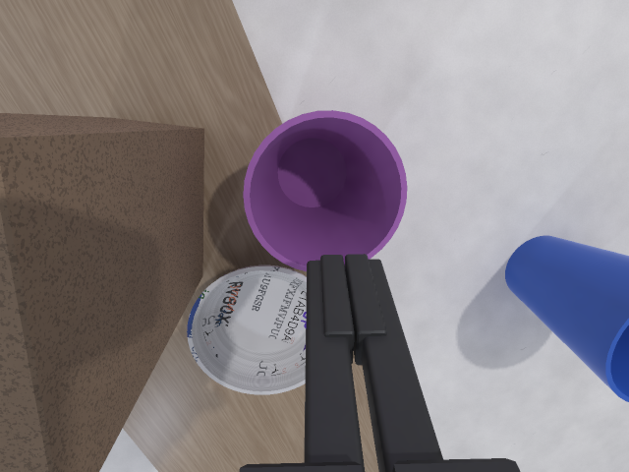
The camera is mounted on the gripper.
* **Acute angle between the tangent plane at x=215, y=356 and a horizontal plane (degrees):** 56
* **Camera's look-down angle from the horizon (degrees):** 71
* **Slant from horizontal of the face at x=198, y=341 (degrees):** 67
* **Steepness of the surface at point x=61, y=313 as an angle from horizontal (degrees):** 90
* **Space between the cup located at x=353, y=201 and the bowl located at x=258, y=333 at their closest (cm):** 3.4
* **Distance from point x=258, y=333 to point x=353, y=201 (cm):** 13.9
